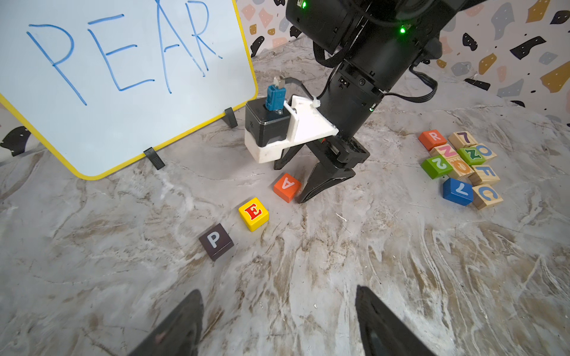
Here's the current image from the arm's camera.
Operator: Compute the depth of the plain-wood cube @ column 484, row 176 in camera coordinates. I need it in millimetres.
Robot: Close to 305 mm.
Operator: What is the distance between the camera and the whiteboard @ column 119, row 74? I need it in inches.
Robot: The whiteboard @ column 119, row 74 sits about 9.9 in away.
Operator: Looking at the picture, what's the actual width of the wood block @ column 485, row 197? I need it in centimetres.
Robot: Roughly 3.4 cm.
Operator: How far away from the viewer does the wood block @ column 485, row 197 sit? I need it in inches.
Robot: It's 11.2 in away.
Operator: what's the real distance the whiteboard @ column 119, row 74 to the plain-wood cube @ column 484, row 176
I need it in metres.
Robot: roughly 0.531 m
